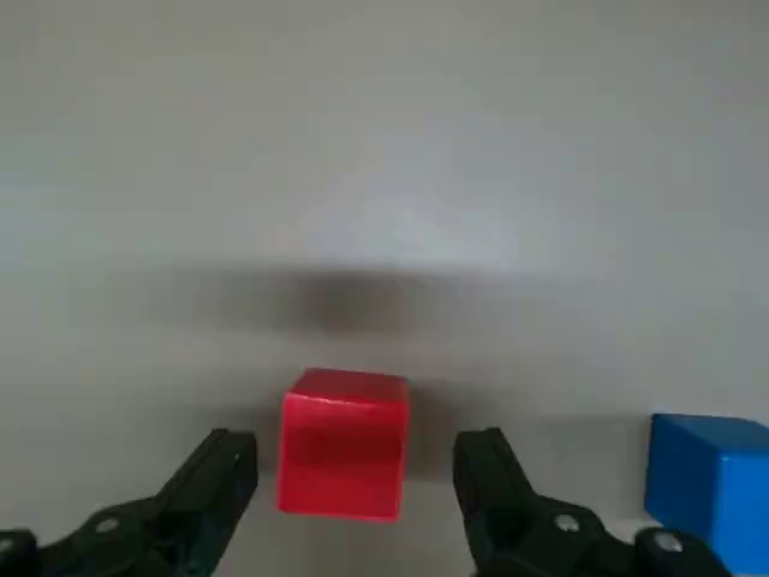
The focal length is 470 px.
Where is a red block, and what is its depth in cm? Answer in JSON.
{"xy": [344, 445], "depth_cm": 16.9}
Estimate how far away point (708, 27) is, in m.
0.22
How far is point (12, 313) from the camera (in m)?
0.23
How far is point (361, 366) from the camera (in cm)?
22.6
